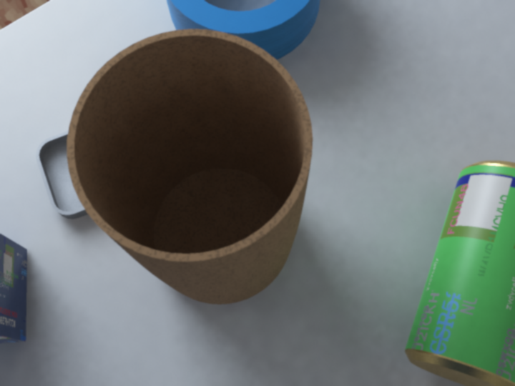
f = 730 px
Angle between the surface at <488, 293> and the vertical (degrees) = 79
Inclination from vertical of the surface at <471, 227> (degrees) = 48
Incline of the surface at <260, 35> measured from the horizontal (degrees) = 90
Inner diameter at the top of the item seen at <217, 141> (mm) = 95
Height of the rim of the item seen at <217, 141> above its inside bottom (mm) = 173
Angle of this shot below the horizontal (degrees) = 74
